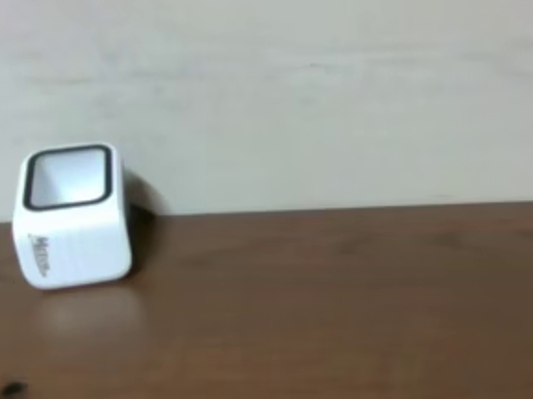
Would the white barcode scanner make it through a 2 inches-wide passage? (Y/N) Answer: N.
The white barcode scanner — depth? Tell me briefly. Answer: Close to 19.7 inches.
